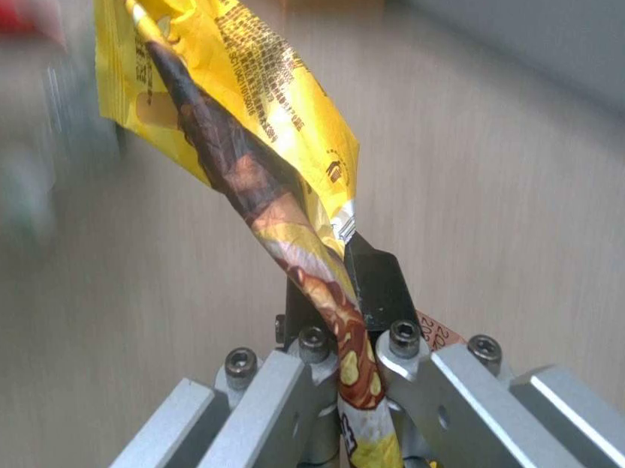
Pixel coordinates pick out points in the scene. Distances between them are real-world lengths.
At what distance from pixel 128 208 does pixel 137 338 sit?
0.320 feet

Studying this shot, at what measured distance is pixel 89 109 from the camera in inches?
12.70

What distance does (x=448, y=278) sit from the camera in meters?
0.300

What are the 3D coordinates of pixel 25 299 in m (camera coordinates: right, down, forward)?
(-0.161, 0.028, 0.199)

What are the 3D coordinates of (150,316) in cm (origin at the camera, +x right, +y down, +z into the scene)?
(-9.5, 3.6, 21.0)

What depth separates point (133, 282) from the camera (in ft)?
0.734

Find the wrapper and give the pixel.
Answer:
[243, 106]

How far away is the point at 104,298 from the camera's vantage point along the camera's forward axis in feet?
0.691

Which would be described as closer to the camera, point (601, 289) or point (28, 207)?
point (28, 207)

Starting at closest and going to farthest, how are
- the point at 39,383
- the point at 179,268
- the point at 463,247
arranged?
the point at 39,383, the point at 179,268, the point at 463,247

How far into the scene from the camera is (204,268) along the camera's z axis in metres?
0.246

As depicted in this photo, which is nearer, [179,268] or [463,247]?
[179,268]

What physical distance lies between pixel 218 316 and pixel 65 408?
84 millimetres

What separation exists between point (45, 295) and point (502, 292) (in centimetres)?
32.5

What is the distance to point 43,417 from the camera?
0.163m

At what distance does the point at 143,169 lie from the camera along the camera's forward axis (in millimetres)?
302

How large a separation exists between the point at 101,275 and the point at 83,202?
0.209ft

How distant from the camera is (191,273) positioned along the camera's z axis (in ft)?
0.787
